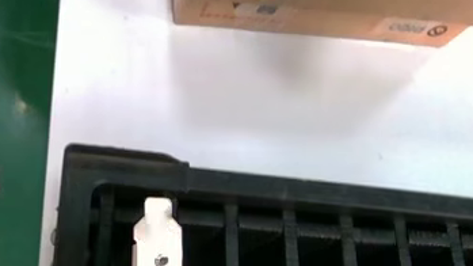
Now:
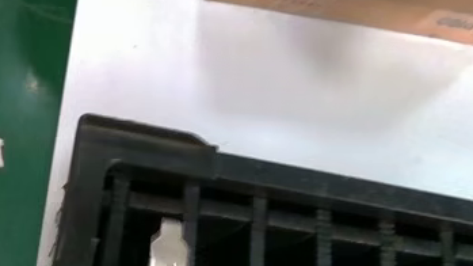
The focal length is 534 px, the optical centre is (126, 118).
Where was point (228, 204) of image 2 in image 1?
[203, 212]
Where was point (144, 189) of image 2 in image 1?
[127, 205]
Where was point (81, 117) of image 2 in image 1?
[67, 146]
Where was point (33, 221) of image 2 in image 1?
[31, 243]
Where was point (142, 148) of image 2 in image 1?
[122, 170]
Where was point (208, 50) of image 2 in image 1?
[180, 71]
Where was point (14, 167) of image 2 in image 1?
[8, 191]
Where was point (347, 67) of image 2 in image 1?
[310, 75]
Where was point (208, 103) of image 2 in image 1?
[184, 120]
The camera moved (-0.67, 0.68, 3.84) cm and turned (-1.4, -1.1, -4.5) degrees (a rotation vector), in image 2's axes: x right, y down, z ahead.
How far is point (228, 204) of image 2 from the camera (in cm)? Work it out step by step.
Match in image 1: (203, 212)
Lens distortion: small
Corrected for the turn = (203, 212) rotated by (1.4, 1.1, 4.5) degrees = (206, 205)
Shift in x = 206 − 228 = -22 px
Pixels from centre = 206 − 126 = 80 px
Depth = (focal length × move right − pixels from centre × move ahead) ÷ shift = (534 × (-0.67) − 80 × 3.84) ÷ (-22) = (-357.78 − 307.2) ÷ (-22) = -664.98 ÷ (-22) = 30.2 cm
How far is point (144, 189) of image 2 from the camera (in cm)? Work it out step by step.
Match in image 1: (127, 205)
Lens distortion: small
Corrected for the turn = (127, 205) rotated by (1.4, 1.1, 4.5) degrees = (131, 192)
Shift in x = 131 − 144 = -13 px
Pixels from centre = 131 − 126 = 5 px
Depth = (focal length × move right − pixels from centre × move ahead) ÷ shift = (534 × (-0.67) − 5 × 3.84) ÷ (-13) = (-357.78 − 19.2) ÷ (-13) = -376.98 ÷ (-13) = 29.0 cm
